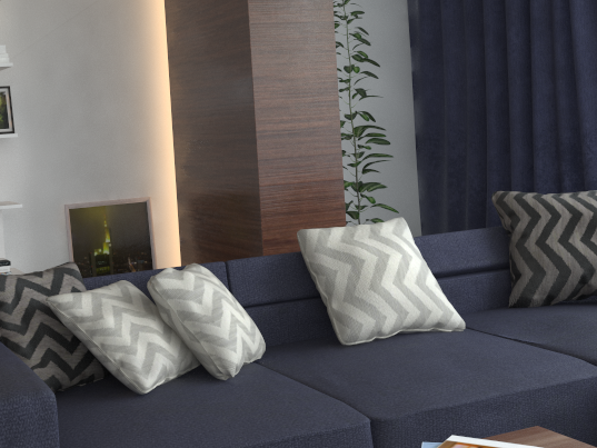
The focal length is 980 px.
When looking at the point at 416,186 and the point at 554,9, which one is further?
the point at 416,186

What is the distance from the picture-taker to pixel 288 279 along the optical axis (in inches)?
140

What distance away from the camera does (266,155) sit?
4.56 metres

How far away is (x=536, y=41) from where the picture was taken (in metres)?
5.17

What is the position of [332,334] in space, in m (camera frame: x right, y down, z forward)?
(0.12, 0.39, 3.62)

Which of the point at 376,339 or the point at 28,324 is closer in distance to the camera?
the point at 28,324

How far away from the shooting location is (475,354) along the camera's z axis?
3.20 m

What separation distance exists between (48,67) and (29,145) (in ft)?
1.43

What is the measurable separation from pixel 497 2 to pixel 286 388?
323cm

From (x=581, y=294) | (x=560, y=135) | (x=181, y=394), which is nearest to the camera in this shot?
(x=181, y=394)

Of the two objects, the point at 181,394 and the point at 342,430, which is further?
the point at 181,394

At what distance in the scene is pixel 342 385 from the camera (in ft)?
9.69

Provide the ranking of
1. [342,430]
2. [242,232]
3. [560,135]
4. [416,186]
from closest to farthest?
1. [342,430]
2. [242,232]
3. [560,135]
4. [416,186]

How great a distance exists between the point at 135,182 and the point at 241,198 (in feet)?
3.25

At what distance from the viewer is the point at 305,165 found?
4.67 m

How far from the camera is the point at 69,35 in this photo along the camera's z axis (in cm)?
523

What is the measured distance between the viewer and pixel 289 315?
3530mm

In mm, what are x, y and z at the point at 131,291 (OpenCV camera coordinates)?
(-532, 217, 3120)

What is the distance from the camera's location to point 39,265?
5.25 metres

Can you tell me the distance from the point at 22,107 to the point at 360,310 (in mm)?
2605

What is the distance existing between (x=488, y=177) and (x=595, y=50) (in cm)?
98

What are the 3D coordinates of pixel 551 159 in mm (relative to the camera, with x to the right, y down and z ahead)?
(1303, -340, 5240)

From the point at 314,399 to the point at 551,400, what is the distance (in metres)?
0.69
